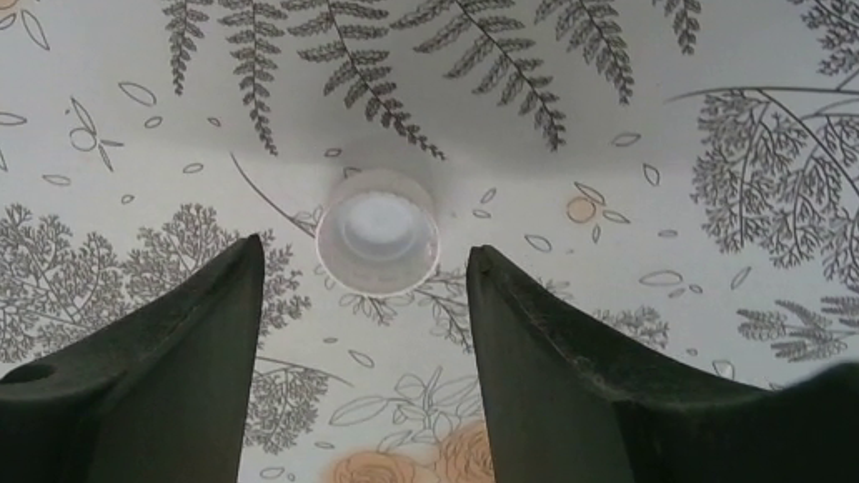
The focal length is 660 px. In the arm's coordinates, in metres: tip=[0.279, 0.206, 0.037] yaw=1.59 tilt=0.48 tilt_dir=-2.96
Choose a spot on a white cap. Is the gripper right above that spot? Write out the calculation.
White cap: at (377, 230)
Where the gripper would land: (374, 208)
Gap right in the image ≈ 0.001 m
Gap up in the image ≈ -0.007 m
Image right, in the arm's axes = (cos(yaw), sin(yaw)) = (cos(1.59), sin(1.59)) = (-0.019, 1.000)
Image up, in the arm's axes = (-sin(yaw), cos(yaw)) = (-1.000, -0.019)
Move = gap right × image right + gap up × image up = 0.001 × (-0.019, 1.000) + (-0.007) × (-1.000, -0.019) = (0.007, 0.001) m
New position = tip + move = (0.279, 0.206) + (0.007, 0.001) = (0.286, 0.207) m
Distance to move = √(0.007² + 0.001²) = 0.007 m
Lined up (within 0.02 m)? 0.007 < 0.02, so yes
